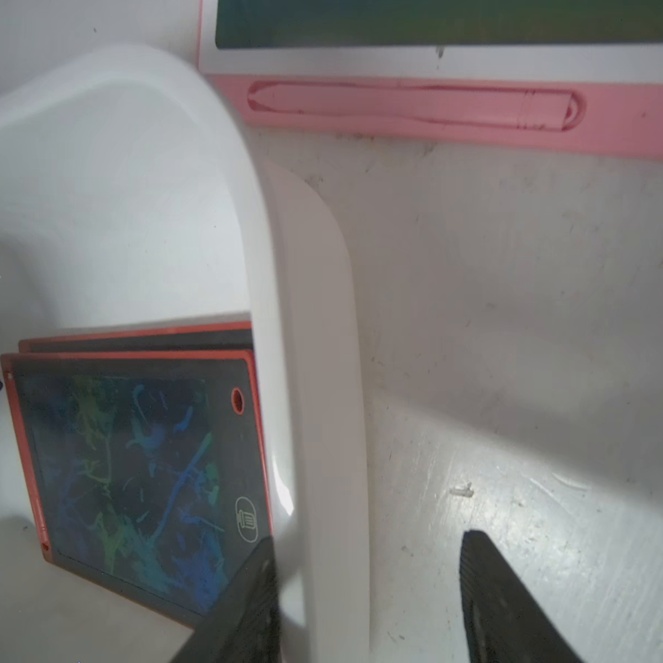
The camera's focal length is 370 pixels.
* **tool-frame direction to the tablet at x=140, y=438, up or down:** Down.
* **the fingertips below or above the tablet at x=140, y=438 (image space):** Below.
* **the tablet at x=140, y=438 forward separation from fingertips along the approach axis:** 0.073 m.
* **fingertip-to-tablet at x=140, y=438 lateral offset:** 0.094 m left.
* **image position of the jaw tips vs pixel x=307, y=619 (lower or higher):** Higher.
